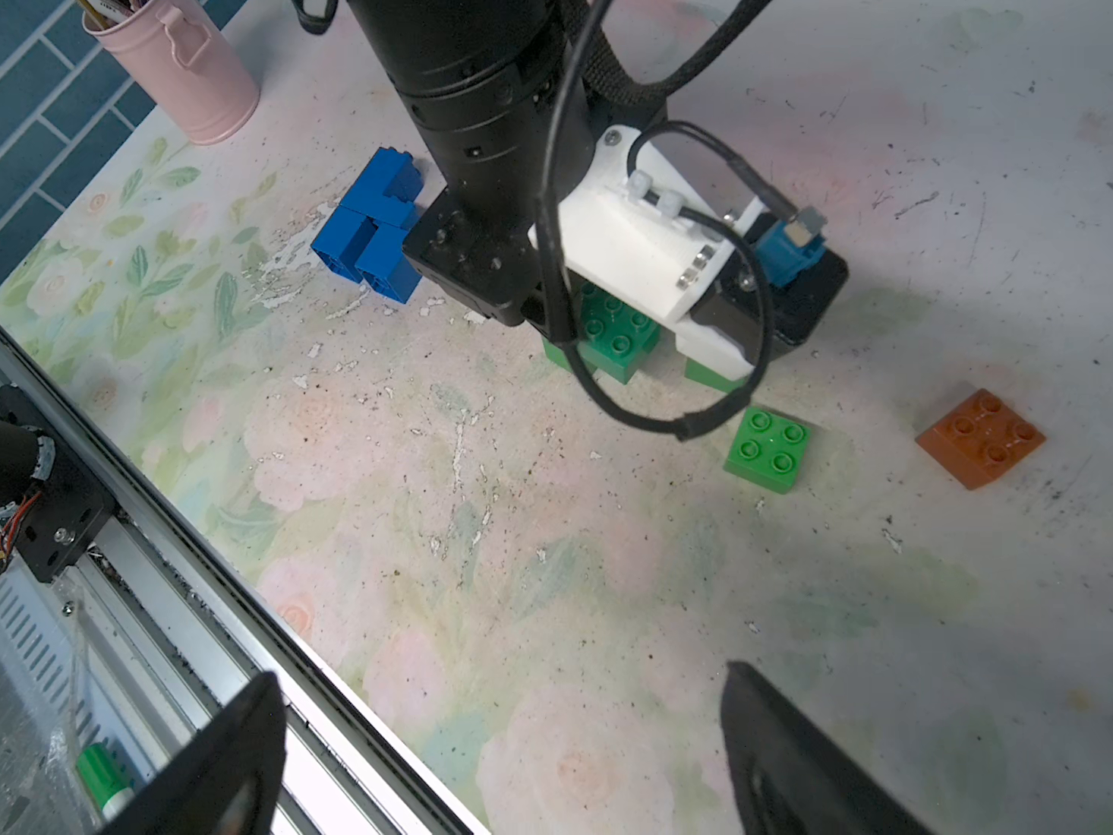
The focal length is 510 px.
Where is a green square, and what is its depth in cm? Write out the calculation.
Position in the image: (767, 447)
Edges: (754, 483), (781, 417)
Apparent size = sqrt((781 - 754)^2 + (483 - 417)^2) = 71 px
Actual size ≈ 3.5 cm
Depth = focal length * actual size / apparent size = 510 * 3.5 / 71 = 25.1 cm
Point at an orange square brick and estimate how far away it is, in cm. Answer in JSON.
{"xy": [980, 441], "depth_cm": 23.7}
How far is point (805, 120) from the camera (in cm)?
34.2
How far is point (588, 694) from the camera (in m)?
0.262
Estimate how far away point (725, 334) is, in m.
0.176
